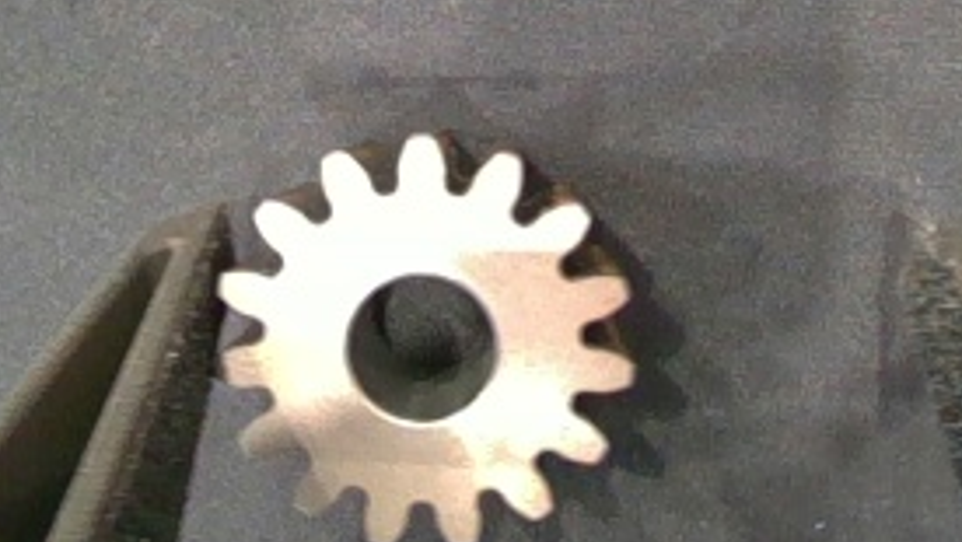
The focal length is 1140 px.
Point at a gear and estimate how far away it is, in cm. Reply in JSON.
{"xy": [425, 428], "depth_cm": 12.5}
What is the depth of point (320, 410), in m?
0.119
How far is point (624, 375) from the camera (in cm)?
11.7
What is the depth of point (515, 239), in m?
0.114
